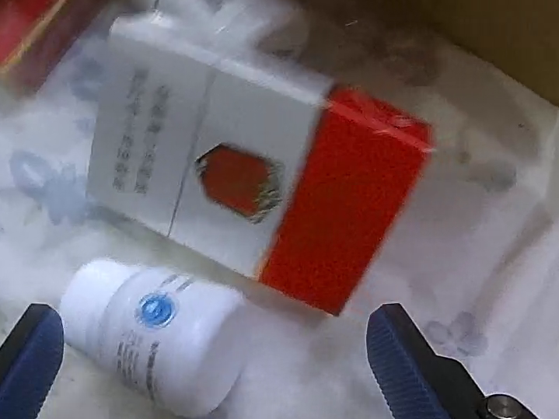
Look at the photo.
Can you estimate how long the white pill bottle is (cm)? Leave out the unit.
5.5
